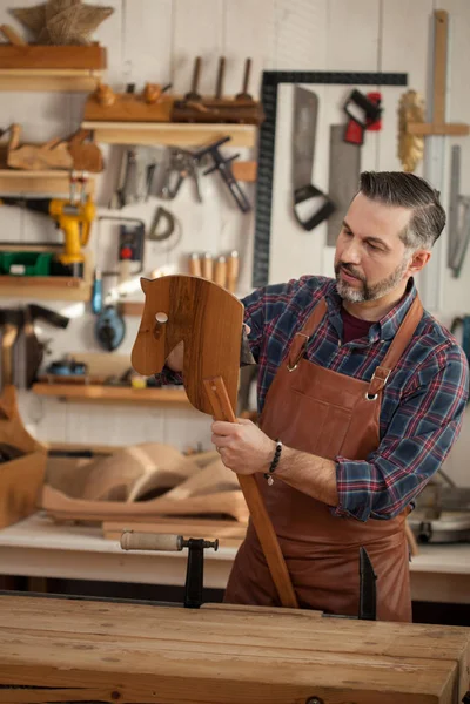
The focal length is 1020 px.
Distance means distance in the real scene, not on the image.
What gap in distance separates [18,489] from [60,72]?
1.75 meters

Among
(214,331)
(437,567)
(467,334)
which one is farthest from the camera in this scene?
(467,334)

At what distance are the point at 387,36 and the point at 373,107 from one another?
308 mm

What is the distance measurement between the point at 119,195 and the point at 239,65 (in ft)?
2.49

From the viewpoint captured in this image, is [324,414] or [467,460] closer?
[324,414]

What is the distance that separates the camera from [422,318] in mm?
2445

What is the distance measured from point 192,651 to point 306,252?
276 centimetres

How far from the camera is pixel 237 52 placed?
171 inches

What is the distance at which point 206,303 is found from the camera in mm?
2068

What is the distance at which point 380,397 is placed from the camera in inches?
92.6

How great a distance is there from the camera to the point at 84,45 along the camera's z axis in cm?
431

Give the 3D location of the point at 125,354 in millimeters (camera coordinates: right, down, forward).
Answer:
(-480, 13, 4445)

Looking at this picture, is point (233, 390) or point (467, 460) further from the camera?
point (467, 460)

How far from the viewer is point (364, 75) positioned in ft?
14.0

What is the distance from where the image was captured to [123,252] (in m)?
4.38

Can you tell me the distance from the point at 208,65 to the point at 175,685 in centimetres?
321

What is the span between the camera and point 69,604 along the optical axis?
211 cm

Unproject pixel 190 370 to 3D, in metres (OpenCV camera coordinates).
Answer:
(-0.09, 0.04, 2.10)

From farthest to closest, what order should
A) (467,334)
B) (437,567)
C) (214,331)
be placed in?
(467,334), (437,567), (214,331)

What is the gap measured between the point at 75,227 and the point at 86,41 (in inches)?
31.1

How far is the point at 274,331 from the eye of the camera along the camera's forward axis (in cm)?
258

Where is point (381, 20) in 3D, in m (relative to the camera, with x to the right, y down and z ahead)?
(0.62, -1.40, 4.29)

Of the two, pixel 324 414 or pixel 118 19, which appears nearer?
pixel 324 414
